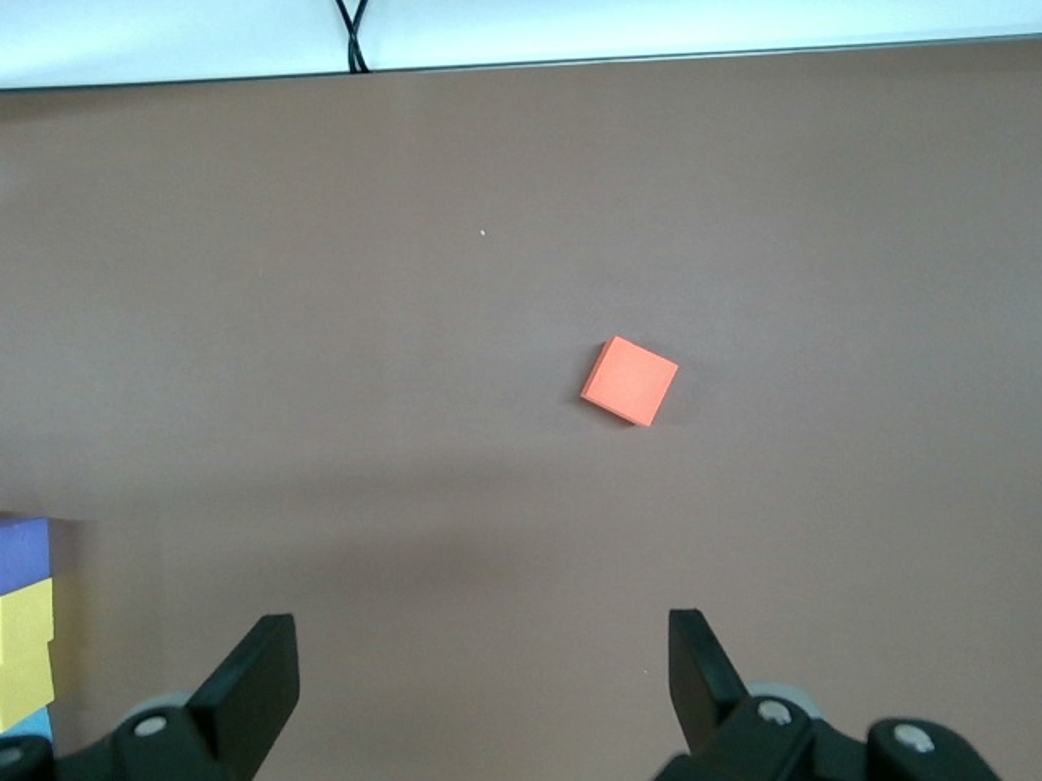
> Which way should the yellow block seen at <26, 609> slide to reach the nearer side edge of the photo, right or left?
Left
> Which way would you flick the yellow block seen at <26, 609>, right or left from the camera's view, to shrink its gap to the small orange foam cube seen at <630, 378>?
Right
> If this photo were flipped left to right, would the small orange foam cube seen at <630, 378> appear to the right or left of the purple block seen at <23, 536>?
Left
